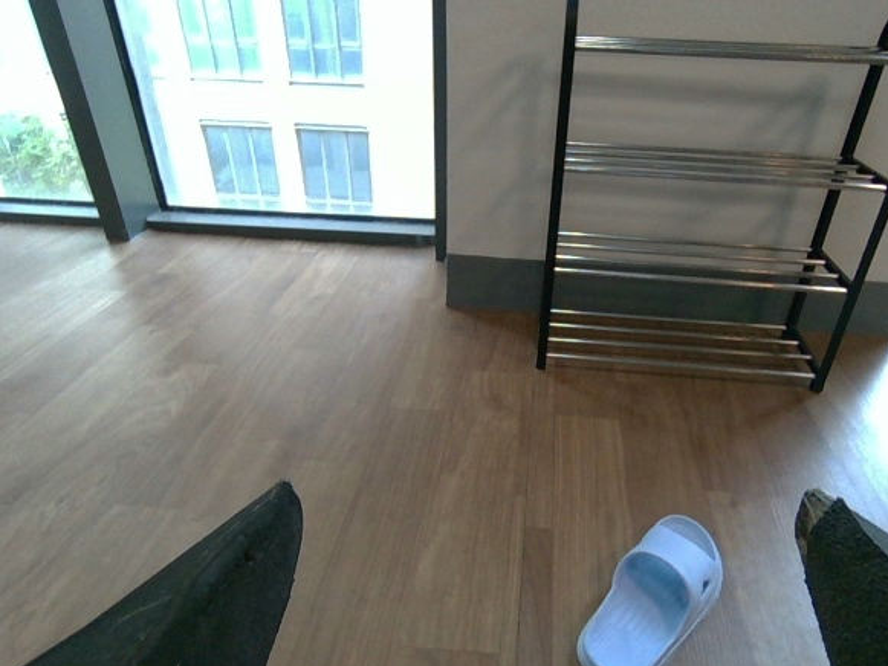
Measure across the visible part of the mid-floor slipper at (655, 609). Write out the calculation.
True size ≈ 9.4 cm
Opposite edges: (614, 577), (688, 635)
Size in the image = √((688 - 614)² + (635 - 577)²) = 94 px
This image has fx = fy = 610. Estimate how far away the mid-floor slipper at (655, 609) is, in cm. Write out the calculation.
Distance = focal length × true size / size in the image = 610 × 9.4 / 94 = 61.0 cm
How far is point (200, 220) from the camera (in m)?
1.69
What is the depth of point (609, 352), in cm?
112.9
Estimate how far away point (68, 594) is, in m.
0.68
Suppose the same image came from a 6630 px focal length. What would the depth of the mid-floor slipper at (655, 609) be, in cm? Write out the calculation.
Distance = focal length × true size / size in the image = 6630 × 9.4 / 94 = 663.0 cm
